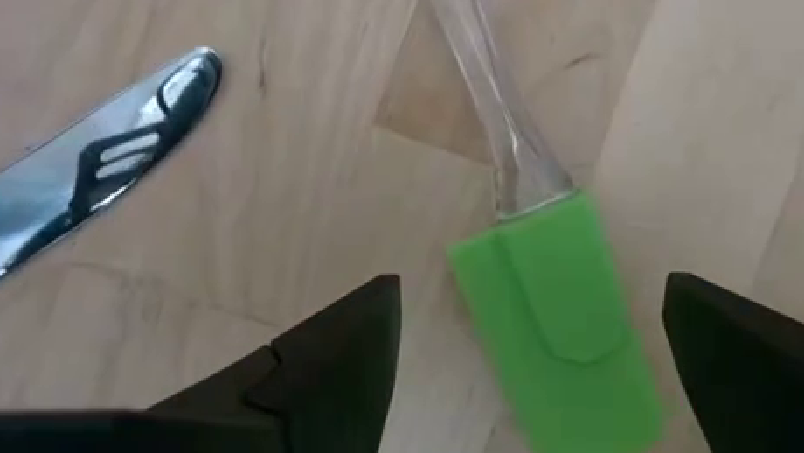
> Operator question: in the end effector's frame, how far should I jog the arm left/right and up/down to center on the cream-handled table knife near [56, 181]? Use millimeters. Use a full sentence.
The sideways and vertical offset from the gripper's axis to the cream-handled table knife near [56, 181] is 93 mm to the left and 20 mm up.
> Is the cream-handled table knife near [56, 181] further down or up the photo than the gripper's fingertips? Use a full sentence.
In the photo, the cream-handled table knife near [56, 181] appears further up.
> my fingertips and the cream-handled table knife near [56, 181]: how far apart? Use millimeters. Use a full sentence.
Measured from the fingertips, the cream-handled table knife near [56, 181] is 96 mm away.
